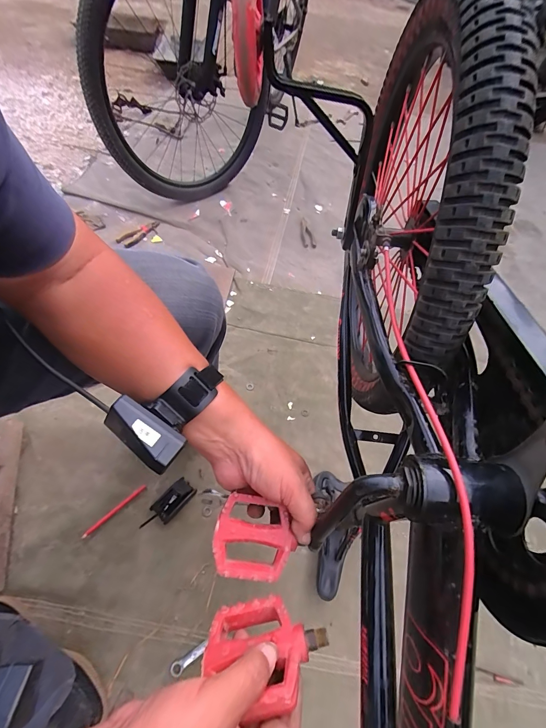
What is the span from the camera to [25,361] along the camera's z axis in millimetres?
350

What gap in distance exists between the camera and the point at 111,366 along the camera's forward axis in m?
0.287

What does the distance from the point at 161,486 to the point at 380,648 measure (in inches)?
19.09

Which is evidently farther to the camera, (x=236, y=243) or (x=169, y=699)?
(x=236, y=243)

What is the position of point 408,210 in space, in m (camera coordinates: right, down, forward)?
(0.190, -0.213, 0.455)

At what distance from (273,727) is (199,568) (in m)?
0.433

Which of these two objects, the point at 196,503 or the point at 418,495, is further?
the point at 196,503

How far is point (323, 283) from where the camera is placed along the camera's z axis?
112.6 centimetres

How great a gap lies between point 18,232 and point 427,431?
323mm

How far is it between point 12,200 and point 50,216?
0.032 metres

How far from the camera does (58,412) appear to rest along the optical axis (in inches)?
29.43

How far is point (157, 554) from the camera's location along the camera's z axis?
61.7cm

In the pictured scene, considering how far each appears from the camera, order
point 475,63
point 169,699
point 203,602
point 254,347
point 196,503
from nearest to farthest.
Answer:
point 169,699 → point 475,63 → point 203,602 → point 196,503 → point 254,347

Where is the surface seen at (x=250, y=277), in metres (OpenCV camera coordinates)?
(-0.070, -0.280, 1.064)

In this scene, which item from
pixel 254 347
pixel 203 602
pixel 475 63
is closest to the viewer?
pixel 475 63

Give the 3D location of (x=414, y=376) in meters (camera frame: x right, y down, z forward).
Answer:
(0.118, 0.010, 0.269)

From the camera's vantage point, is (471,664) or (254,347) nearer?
(471,664)

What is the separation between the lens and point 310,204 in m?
1.321

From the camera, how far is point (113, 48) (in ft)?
6.505

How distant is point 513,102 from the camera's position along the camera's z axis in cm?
21.8

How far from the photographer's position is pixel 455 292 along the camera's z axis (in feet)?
0.835

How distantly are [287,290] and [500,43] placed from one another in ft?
2.728

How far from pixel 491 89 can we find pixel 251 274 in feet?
2.897
